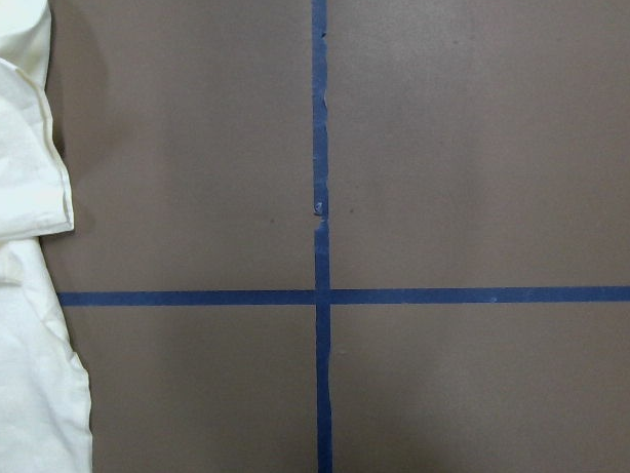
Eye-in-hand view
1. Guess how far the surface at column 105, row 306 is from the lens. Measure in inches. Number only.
13.1
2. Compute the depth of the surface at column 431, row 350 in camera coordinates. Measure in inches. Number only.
12.3
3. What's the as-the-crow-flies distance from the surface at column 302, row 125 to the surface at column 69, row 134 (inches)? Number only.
6.6
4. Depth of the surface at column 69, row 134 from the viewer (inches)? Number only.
13.3
